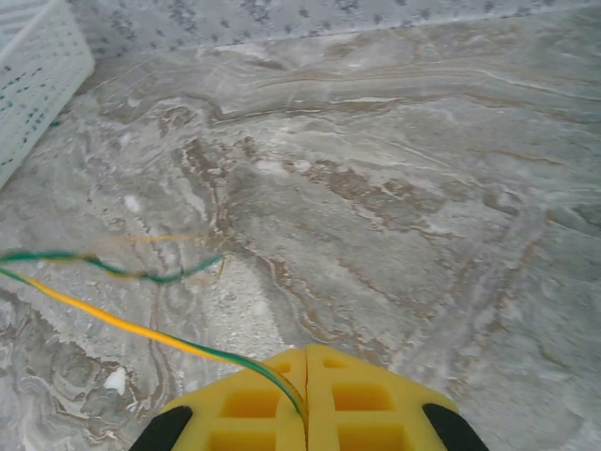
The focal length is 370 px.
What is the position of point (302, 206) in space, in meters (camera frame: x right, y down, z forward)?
(0.001, -0.017, 0.314)

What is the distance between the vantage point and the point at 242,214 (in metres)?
0.330

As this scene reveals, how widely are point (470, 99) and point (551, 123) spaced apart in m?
0.067

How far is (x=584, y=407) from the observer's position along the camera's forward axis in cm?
19.1

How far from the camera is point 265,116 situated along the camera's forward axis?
0.388 m

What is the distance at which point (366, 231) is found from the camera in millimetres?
283

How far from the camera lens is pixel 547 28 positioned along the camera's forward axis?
0.331 m

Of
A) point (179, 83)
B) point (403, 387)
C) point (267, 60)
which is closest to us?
point (403, 387)

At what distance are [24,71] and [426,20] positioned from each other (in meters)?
0.489

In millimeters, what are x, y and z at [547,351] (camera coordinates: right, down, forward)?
(141, 72, 208)

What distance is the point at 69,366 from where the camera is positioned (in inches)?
11.95

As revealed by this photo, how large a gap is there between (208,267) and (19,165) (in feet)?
1.197

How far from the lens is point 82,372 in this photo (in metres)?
0.296

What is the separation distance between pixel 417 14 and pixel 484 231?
0.279m

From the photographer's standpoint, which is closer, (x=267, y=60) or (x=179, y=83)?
(x=267, y=60)

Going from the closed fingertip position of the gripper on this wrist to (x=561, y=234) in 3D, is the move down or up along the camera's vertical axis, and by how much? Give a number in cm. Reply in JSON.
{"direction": "up", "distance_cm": 3.0}

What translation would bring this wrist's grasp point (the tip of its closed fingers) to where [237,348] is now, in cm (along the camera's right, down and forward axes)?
(-4.8, 5.4, 17.4)

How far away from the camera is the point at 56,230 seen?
39.9cm

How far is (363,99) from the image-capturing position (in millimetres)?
357

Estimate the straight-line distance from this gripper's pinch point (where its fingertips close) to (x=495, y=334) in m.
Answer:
0.175

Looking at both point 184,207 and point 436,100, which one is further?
point 184,207

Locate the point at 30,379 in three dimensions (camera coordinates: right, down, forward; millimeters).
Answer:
(-231, 130, 309)

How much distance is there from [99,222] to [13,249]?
0.375ft

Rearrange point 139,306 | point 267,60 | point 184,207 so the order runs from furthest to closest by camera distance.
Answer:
point 267,60
point 184,207
point 139,306

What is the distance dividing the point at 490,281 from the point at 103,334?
0.305 m

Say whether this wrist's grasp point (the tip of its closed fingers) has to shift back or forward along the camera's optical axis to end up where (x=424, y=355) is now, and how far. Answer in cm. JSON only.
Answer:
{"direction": "forward", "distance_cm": 13.4}

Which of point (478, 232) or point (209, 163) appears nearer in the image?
point (478, 232)
